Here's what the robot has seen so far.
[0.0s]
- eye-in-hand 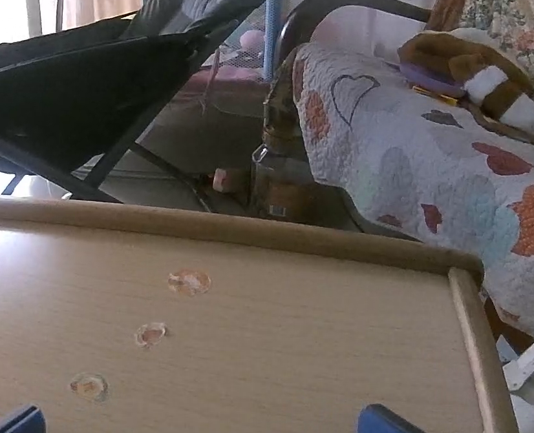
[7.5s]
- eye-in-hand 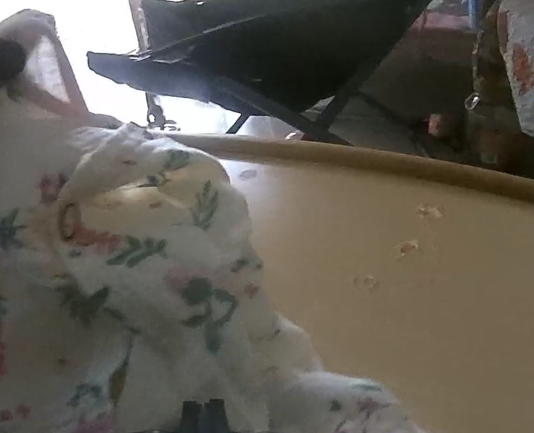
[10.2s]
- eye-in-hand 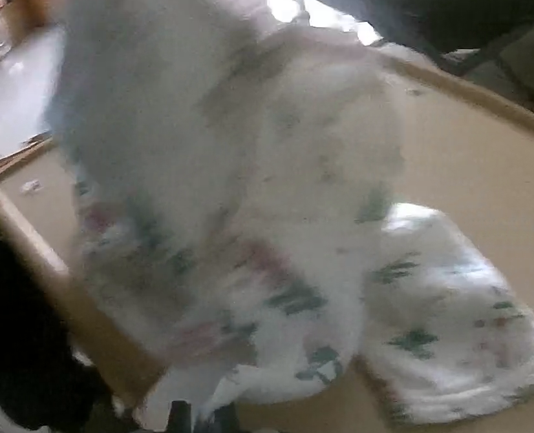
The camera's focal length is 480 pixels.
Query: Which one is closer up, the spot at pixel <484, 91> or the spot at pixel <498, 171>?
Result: The spot at pixel <498, 171>, by the look of it.
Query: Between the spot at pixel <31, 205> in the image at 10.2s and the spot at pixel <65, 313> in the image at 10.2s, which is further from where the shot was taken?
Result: The spot at pixel <31, 205> in the image at 10.2s is further away.
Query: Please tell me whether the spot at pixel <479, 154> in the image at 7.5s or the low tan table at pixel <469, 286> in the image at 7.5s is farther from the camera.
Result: The spot at pixel <479, 154> in the image at 7.5s is the farther one.
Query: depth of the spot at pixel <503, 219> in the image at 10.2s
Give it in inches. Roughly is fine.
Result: Roughly 12 inches.
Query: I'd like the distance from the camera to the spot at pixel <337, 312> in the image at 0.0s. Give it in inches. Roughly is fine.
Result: Approximately 8 inches.
